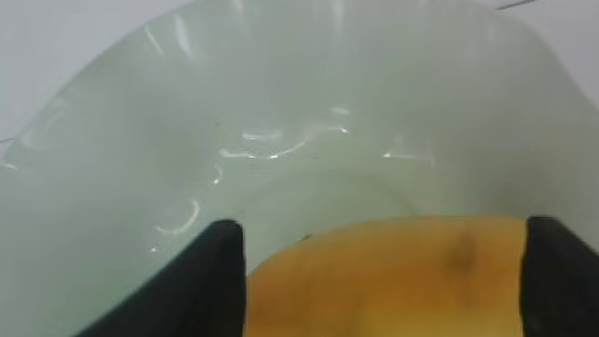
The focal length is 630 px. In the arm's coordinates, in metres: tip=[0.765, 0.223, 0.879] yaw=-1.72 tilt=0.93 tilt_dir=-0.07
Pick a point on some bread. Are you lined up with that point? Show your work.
Bread: at (382, 326)
Going straight down, the gripper lands at: (400, 326)
Offset right in the image ≈ -0.004 m
Offset up in the image ≈ 0.001 m
Image right, in the arm's axes = (cos(yaw), sin(yaw)) = (cos(-1.72), sin(-1.72)) = (-0.149, -0.989)
Image up, in the arm's axes = (-sin(yaw), cos(yaw)) = (0.989, -0.149)
Move = offset right × image right + offset up × image up = -0.004 × (-0.149, -0.989) + 0.001 × (0.989, -0.149) = (0.002, 0.004) m
Target = tip + move = (0.765, 0.223) + (0.002, 0.004) = (0.767, 0.227) m
Length of the move = √(0.002² + 0.004²) = 0.004 m
Lined up (within 0.02 m)? 0.004 < 0.02, so yes
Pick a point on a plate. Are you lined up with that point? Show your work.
Plate: at (112, 158)
Going straight down, the gripper lands at: (400, 326)
Offset right in the image ≈ -0.104 m
Offset up in the image ≈ 0.065 m
Image right, in the arm's axes = (cos(yaw), sin(yaw)) = (cos(-1.72), sin(-1.72)) = (-0.149, -0.989)
Image up, in the arm's axes = (-sin(yaw), cos(yaw)) = (0.989, -0.149)
Move = offset right × image right + offset up × image up = -0.104 × (-0.149, -0.989) + 0.065 × (0.989, -0.149) = (0.080, 0.093) m
Target = tip + move = (0.765, 0.223) + (0.080, 0.093) = (0.845, 0.316) m
Length of the move = √(0.080² + 0.093²) = 0.123 m
Lined up (within 0.02 m)? 0.123 ≥ 0.02, so no
